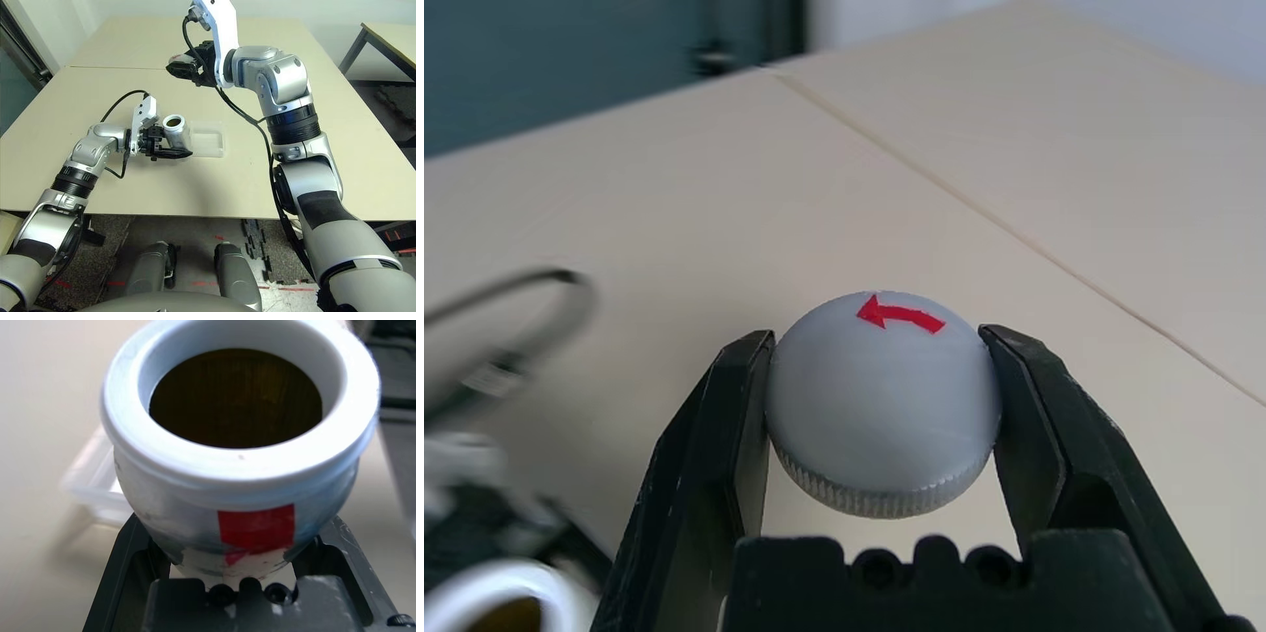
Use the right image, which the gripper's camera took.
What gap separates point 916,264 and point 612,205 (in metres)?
0.311

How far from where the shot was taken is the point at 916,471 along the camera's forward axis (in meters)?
0.097

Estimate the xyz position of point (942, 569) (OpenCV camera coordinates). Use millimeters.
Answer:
(13, 30, 61)

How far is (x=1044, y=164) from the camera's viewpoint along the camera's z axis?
602mm

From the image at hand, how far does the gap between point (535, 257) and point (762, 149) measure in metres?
0.271

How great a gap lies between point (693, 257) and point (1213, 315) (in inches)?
18.30

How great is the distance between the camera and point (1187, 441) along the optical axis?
1.188 ft

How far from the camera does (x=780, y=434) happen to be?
105mm

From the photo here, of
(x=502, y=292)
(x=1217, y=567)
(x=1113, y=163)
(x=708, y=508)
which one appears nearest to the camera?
(x=708, y=508)

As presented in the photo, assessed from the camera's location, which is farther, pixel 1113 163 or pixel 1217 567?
pixel 1113 163

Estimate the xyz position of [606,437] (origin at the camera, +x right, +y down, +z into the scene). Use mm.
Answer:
(-153, 82, 345)

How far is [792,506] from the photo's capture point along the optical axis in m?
0.303

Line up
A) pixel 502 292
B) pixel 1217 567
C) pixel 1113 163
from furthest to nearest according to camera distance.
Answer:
pixel 1113 163 → pixel 502 292 → pixel 1217 567

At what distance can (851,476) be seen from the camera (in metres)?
0.097

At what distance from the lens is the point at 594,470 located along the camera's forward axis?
32.9cm

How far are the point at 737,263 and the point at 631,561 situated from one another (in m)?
0.411

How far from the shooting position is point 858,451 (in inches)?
3.85

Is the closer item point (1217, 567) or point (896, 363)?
point (896, 363)

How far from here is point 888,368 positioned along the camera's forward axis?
105 mm

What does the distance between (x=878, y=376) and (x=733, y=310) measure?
0.335 metres

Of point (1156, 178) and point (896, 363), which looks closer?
point (896, 363)

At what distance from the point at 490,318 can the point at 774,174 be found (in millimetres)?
306

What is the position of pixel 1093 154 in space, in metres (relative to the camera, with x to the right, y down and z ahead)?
(0.315, -0.196, 0.622)
